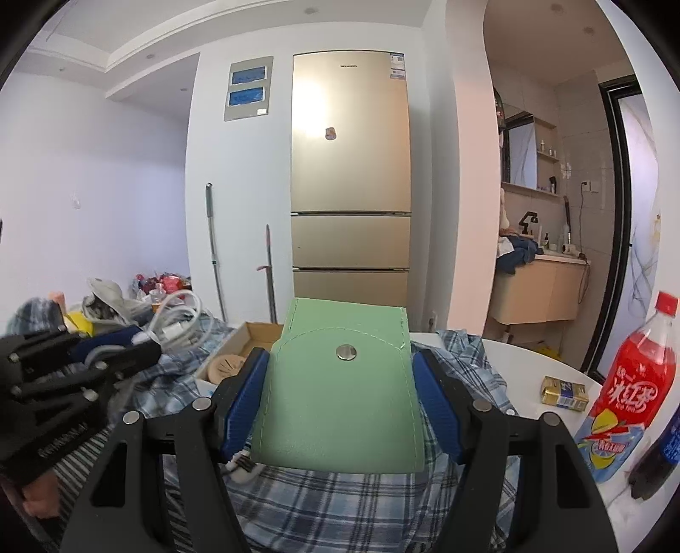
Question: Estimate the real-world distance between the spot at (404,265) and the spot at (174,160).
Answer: Around 333.3 centimetres

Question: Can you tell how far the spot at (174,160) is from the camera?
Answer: Around 269.6 centimetres

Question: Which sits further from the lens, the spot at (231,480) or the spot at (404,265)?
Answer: The spot at (404,265)

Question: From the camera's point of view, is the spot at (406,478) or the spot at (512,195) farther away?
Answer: The spot at (512,195)

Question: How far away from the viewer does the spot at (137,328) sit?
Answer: Around 14.5 centimetres

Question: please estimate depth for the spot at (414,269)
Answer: Around 166.3 centimetres

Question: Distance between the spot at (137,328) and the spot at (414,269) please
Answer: Around 165.2 centimetres

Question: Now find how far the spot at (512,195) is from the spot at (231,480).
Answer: Around 195.7 centimetres

